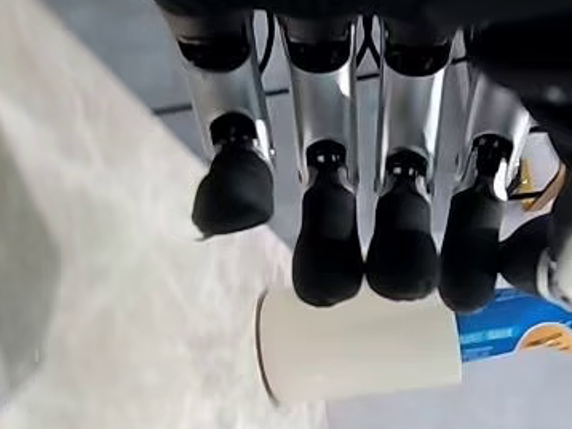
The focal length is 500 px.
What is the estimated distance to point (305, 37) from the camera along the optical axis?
0.124 meters

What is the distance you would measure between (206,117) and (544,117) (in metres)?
0.092

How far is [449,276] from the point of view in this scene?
12.6 cm

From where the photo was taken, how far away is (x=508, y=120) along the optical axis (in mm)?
127

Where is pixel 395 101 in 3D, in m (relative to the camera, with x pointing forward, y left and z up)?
(0.132, -0.029, 0.030)

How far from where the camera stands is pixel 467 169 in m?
0.135

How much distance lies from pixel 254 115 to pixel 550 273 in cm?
8.8

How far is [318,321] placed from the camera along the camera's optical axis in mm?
337

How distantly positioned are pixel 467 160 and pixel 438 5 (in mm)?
82

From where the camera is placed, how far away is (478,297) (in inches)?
4.92

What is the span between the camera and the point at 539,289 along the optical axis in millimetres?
117

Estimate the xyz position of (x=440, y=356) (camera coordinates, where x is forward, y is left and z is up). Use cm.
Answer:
(30.8, -9.9, -9.3)

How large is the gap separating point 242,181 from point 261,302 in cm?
26.2

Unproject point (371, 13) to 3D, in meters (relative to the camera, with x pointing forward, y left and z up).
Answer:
(0.082, -0.014, 0.033)

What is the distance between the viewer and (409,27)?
0.119 m

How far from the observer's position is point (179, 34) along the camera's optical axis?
0.122 meters
